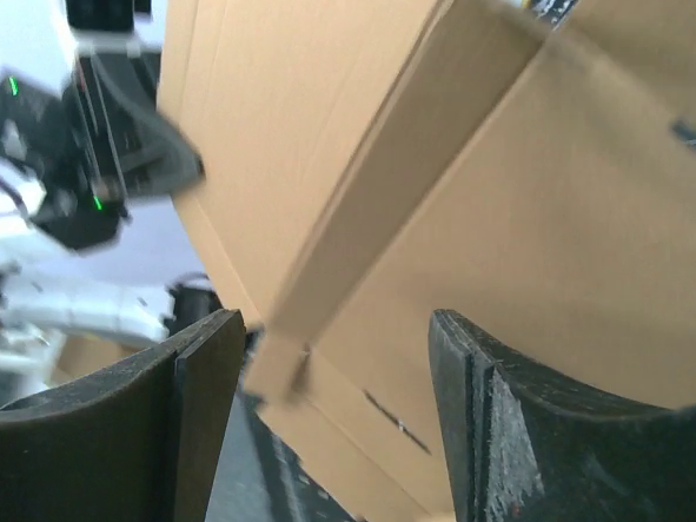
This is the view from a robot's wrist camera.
How far away does the surface at (28, 288) sit from the point where this was shot in meters?
0.565 meters
How far apart, point to point, are the surface at (217, 47) and the surface at (476, 417) in meters?
0.198 meters
Which one is more distant from the lens: the surface at (60, 136) or the surface at (307, 31)?
the surface at (60, 136)
What's the spatial distance between the surface at (240, 230) and the surface at (307, 31) in meters?
0.114 meters
